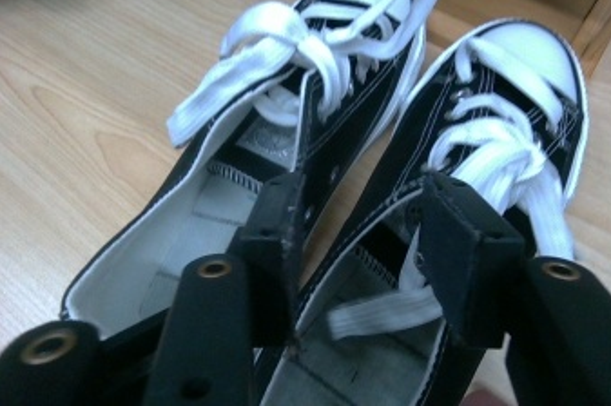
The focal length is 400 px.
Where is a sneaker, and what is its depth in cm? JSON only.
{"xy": [341, 33], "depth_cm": 15.1}
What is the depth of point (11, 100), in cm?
23.7
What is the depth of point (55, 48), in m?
0.259
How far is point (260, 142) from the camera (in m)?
0.184
